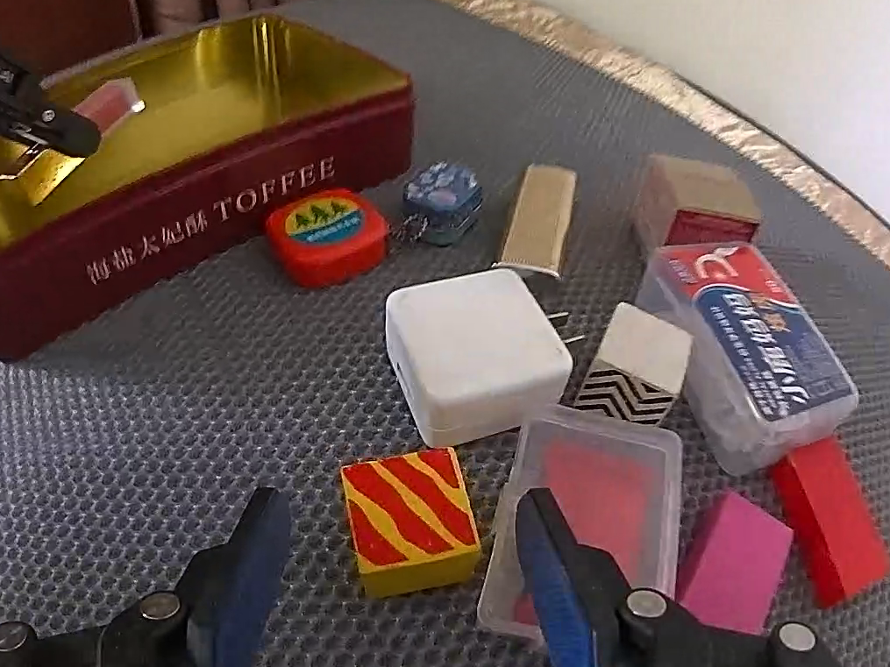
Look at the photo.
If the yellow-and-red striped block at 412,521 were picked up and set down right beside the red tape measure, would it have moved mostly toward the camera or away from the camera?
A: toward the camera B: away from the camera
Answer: B
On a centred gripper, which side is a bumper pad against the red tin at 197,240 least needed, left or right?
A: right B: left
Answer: A
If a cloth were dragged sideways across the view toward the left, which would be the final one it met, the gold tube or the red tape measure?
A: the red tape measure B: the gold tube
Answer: A
